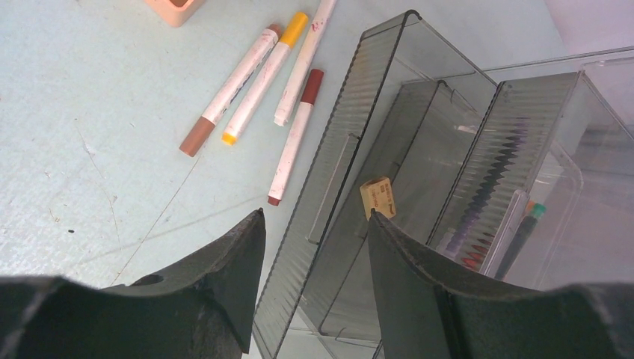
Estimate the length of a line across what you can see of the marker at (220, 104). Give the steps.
Physical size: about 12.5 cm
Edge pixels: (185, 153), (278, 24)
Size in the image = sqrt((278 - 185)^2 + (153 - 24)^2) = 159 px
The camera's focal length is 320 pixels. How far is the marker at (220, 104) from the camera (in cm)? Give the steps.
Distance from the camera = focal length * physical size / size in the image = 320 * 12.5 / 159 = 25.2 cm
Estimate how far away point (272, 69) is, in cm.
25.5
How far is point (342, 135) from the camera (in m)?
0.209
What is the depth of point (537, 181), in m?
0.187
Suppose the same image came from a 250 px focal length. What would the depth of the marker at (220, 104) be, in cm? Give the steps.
Distance from the camera = focal length * physical size / size in the image = 250 * 12.5 / 159 = 19.7 cm
